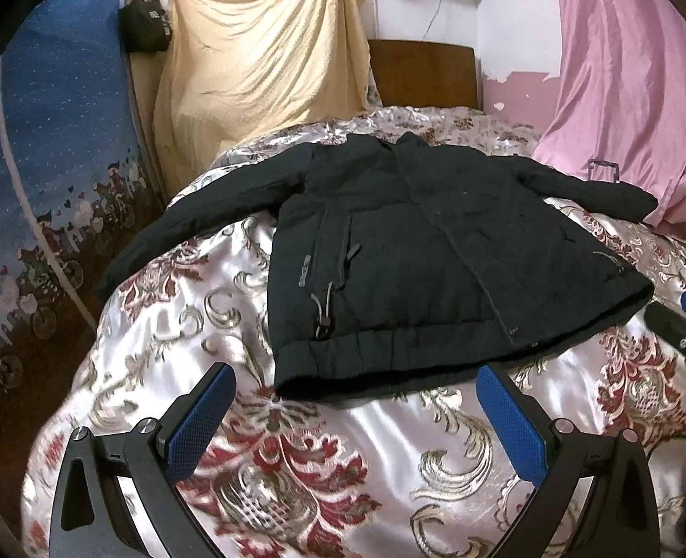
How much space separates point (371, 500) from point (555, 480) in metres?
0.145

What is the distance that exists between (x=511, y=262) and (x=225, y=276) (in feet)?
1.145

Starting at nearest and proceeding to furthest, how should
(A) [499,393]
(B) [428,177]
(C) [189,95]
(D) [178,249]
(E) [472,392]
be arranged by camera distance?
(A) [499,393] → (E) [472,392] → (D) [178,249] → (B) [428,177] → (C) [189,95]

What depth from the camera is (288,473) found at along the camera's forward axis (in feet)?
0.496

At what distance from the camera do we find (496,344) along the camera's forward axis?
22.5 centimetres

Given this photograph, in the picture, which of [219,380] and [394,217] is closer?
[219,380]

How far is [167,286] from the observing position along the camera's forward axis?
282mm

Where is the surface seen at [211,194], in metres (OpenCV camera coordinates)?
(-0.252, -0.161, 0.478)

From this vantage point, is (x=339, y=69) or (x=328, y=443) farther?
(x=339, y=69)

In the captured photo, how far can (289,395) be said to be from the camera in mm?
213

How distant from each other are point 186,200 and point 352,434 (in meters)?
0.514

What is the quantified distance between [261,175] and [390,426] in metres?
0.493

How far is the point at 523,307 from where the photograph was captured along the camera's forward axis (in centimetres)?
24.2

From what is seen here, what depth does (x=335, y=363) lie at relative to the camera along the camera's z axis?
0.708 feet

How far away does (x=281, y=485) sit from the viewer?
5.62 inches

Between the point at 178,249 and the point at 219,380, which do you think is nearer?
the point at 219,380

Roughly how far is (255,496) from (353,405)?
0.112 metres

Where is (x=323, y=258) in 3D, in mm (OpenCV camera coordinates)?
(-22, -22, 308)

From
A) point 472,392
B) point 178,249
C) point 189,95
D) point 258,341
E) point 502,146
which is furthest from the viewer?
point 189,95

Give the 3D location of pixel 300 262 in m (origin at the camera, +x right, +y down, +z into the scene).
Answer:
(-0.047, -0.018, 0.312)

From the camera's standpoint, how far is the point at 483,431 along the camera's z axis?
17.5cm

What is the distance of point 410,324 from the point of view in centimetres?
23.6

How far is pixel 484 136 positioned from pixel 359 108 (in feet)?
2.673
